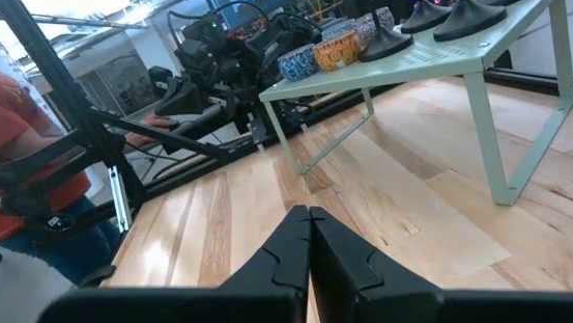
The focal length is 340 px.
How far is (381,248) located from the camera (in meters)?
0.350

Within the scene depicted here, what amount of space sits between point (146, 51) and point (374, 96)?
3.520 m

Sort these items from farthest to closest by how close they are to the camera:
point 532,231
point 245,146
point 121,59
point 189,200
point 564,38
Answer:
point 121,59
point 245,146
point 189,200
point 564,38
point 532,231

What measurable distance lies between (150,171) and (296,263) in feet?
3.084

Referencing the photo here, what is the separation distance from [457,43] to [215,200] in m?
0.455

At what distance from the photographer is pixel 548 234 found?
29.0 centimetres

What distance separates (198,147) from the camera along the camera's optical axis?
0.749m

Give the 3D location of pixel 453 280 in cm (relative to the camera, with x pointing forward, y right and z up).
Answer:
(28.7, 14.1, -10.1)

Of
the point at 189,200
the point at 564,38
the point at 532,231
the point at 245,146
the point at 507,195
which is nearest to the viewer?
the point at 532,231

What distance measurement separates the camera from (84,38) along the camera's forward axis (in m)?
3.462

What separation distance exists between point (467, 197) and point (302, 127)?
439 mm

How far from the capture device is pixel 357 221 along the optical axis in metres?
0.405

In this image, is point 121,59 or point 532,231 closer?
point 532,231

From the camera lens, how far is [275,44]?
808mm

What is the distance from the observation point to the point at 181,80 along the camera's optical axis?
0.615m

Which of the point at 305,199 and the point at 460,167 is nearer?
the point at 460,167

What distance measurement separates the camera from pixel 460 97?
593 mm

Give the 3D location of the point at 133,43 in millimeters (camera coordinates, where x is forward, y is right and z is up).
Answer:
(3610, -1673, 1289)

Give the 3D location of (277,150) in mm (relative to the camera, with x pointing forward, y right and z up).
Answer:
(724, -20, 24)

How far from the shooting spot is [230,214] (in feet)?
1.798

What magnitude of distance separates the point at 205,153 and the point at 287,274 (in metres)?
0.718

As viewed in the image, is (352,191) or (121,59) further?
(121,59)

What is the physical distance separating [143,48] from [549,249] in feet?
13.220
